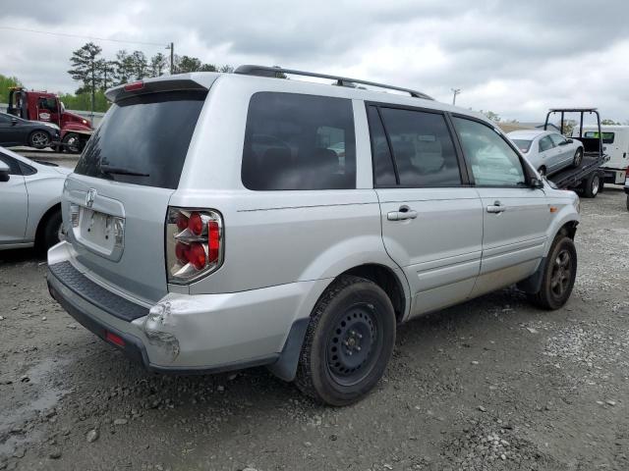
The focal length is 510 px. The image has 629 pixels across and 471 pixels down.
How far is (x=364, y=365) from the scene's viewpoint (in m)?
3.10

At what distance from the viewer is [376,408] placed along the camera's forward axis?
306cm

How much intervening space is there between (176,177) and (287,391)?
1584mm

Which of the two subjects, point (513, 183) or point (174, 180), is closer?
point (174, 180)

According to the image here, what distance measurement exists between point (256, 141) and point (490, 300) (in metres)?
3.59

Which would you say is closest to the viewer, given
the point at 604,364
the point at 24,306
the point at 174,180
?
the point at 174,180

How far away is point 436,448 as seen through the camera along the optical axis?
269 cm

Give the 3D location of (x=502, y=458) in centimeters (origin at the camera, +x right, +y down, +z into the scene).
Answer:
(97, 116, 262)

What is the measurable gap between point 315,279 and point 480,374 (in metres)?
1.66

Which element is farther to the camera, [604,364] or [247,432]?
[604,364]

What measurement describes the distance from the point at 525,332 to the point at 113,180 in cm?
353

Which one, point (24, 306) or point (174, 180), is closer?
point (174, 180)

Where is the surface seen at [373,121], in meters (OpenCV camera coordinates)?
(0.37, -0.71, 3.13)

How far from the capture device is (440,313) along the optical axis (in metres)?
4.78

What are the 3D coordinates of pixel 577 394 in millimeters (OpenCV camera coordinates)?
(1711, 1039, 3307)

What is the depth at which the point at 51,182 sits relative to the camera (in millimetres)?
5715

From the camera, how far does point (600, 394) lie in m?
3.32

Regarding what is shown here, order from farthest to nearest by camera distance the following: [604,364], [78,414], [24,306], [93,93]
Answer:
1. [93,93]
2. [24,306]
3. [604,364]
4. [78,414]

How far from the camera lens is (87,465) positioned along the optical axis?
246 centimetres

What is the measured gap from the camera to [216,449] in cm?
261

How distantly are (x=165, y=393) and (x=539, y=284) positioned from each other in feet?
11.3

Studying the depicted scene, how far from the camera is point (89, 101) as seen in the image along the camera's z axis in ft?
194

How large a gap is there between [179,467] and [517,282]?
131 inches
